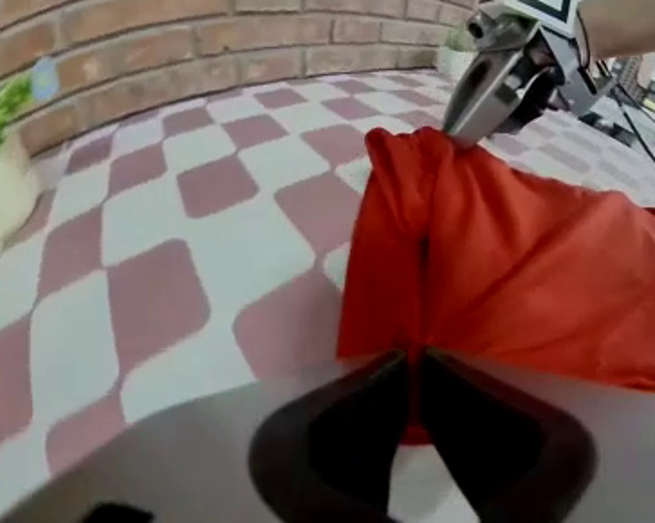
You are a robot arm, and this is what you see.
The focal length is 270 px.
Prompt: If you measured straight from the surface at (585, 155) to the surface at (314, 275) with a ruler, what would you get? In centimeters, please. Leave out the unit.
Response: 46.0

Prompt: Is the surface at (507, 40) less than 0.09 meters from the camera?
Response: no

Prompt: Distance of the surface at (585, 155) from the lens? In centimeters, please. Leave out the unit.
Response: 28.7

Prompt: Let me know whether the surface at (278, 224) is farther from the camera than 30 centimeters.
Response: no

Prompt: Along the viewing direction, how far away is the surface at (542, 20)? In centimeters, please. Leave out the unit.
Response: 11.0

